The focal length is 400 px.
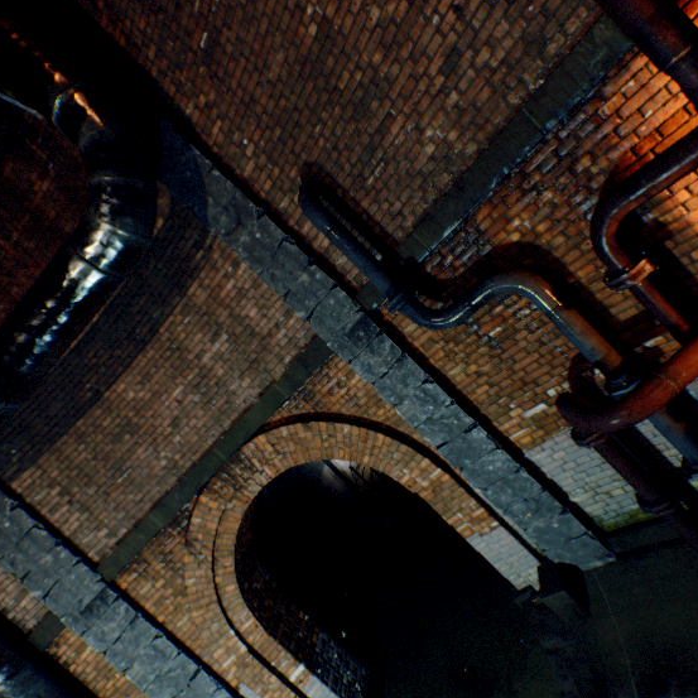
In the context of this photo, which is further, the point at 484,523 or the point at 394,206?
the point at 484,523

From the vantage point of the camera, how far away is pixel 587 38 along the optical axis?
2599 millimetres

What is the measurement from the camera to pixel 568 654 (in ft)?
15.3

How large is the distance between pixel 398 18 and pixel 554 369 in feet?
11.4

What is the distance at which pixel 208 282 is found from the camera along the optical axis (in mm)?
5417

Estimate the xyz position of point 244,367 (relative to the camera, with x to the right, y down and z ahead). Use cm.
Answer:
(-145, 27, 566)

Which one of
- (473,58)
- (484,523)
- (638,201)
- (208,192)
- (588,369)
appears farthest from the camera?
(484,523)

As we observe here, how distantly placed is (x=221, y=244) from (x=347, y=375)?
2.32 metres

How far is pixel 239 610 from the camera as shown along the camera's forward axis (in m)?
6.10

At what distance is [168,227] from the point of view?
5330mm

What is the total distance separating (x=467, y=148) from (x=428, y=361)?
2302 mm

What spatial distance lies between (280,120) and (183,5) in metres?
1.42

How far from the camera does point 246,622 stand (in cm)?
610

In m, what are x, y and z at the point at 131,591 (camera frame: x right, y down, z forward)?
(-3.18, 3.56, 5.95)

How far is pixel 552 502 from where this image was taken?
478cm

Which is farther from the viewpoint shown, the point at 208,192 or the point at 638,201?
the point at 208,192

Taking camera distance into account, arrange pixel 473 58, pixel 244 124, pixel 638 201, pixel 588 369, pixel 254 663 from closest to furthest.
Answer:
1. pixel 638 201
2. pixel 473 58
3. pixel 588 369
4. pixel 244 124
5. pixel 254 663

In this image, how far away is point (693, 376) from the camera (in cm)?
285

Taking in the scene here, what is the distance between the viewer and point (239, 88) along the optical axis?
4273 mm

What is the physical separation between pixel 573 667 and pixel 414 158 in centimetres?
585

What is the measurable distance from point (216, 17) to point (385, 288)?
3101 mm

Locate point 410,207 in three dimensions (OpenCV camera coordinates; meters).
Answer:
(0.63, -1.42, 4.06)

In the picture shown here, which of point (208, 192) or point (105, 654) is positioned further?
point (105, 654)
